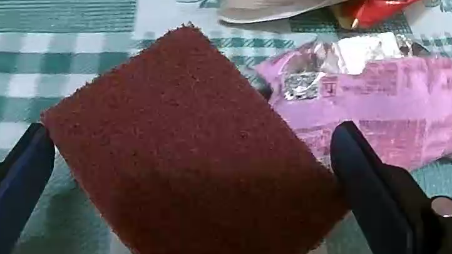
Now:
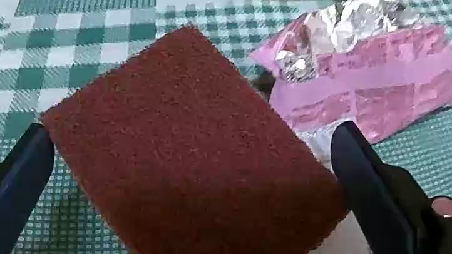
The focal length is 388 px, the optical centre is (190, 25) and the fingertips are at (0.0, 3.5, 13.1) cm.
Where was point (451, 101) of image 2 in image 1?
out of view
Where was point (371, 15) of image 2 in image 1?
[379, 50]
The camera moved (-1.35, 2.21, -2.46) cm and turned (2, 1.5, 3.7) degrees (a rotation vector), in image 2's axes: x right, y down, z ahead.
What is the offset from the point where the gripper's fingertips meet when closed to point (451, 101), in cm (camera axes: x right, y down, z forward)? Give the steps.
Match in image 1: out of view, so can't triangulate
Depth by eye ≈ 15.4 cm
Right of the camera ≈ 12.6 cm
Down from the camera ≈ 3.7 cm
From the fingertips = (right, down, depth) - fingertips = (12.6, 3.7, 15.4) - (0.0, 3.5, 13.1) = (12.6, 0.2, 2.3) cm
Is that point where the fingertips would close? no
